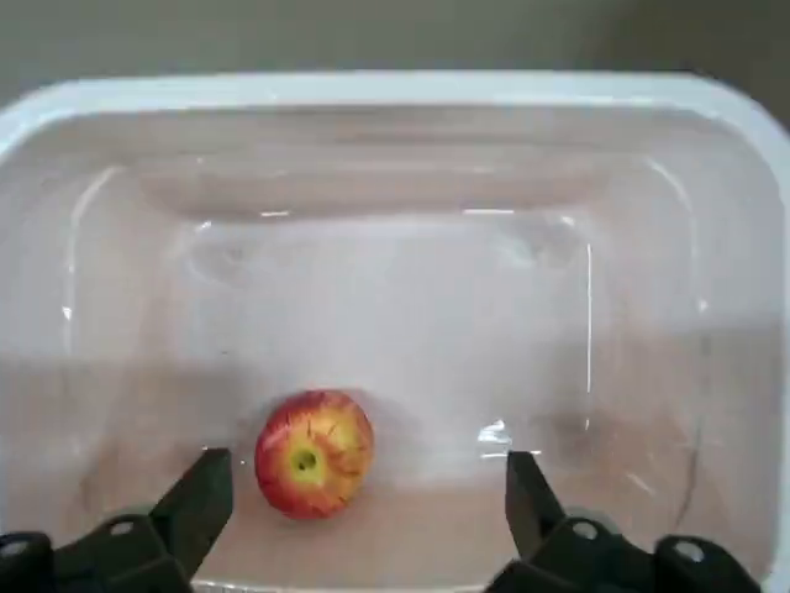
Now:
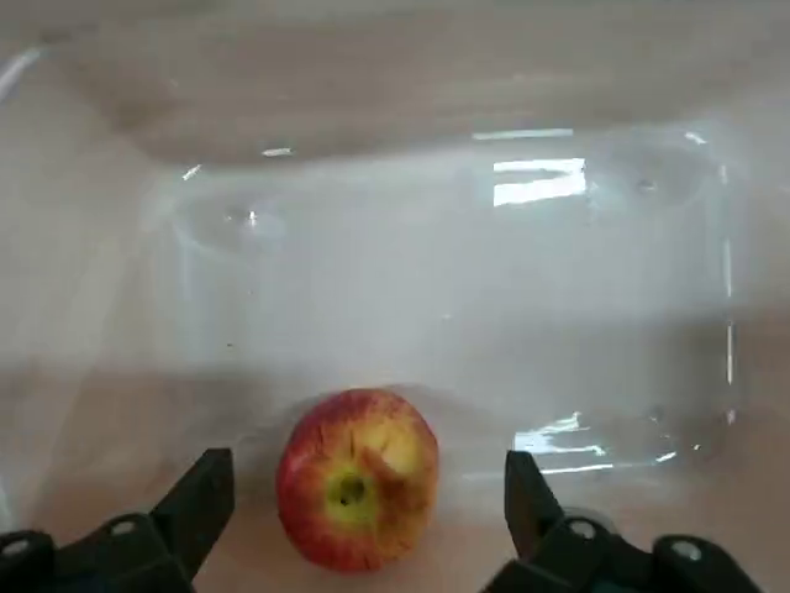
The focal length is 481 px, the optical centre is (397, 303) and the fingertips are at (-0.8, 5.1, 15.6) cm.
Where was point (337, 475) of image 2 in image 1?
[298, 449]
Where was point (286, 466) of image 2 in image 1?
[263, 442]
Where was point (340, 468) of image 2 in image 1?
[299, 445]
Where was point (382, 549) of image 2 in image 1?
[326, 501]
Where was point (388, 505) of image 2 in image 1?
[331, 471]
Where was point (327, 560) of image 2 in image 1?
[288, 508]
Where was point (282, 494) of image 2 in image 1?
[258, 462]
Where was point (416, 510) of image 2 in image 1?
[351, 475]
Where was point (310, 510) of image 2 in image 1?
[278, 474]
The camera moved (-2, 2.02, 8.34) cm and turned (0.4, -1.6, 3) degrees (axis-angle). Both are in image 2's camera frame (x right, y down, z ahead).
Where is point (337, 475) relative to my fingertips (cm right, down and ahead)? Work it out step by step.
Same point in image 1: (298, 449)
Lens distortion: small
Corrected for the turn = (298, 449) rotated by (-0.4, 1.6, -3) degrees = (320, 457)
Disparity in y = 457 − 475 = -18 px
Pixels from centre = 457 − 303 = 154 px
Depth = (focal length × move down − pixels from centre × move ahead) / disparity = (481 × 2.02 − 154 × 8.34) / (-18) = (971.62 − 1284.36) / (-18) = -312.74 / (-18) = 17.4 cm
Right of the camera = (x − centre x) × depth / focal length = (337 − 397) × 17.4 / 481 = -2.2 cm
Down from the camera = (y − centre y) × depth / focal length = (475 − 303) × 17.4 / 481 = 6.2 cm
Offset = (right, down, depth) − fingertips = (-2.2, 6.2, 17.4) − (-0.8, 5.1, 15.6) = (-1.4, 1.1, 1.8) cm
Between the fingers? maybe
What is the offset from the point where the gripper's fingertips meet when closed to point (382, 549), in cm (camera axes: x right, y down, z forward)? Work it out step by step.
Same point in image 1: (326, 501)
Lens distortion: small
Corrected for the turn = (326, 501) rotated by (-0.4, 1.6, -3) degrees = (350, 507)
Disparity in y = 507 − 549 = -42 px
Pixels from centre = 507 − 303 = 204 px
Depth = (focal length × move down − pixels from centre × move ahead) / disparity = (481 × 2.02 − 204 × 8.34) / (-42) = (971.62 − 1701.36) / (-42) = -729.74 / (-42) = 17.4 cm
Right of the camera = (x − centre x) × depth / focal length = (382 − 397) × 17.4 / 481 = -0.5 cm
Down from the camera = (y − centre y) × depth / focal length = (549 − 303) × 17.4 / 481 = 8.9 cm
Offset = (right, down, depth) − fingertips = (-0.5, 8.9, 17.4) − (-0.8, 5.1, 15.6) = (0.3, 3.8, 1.8) cm
Between the fingers? no
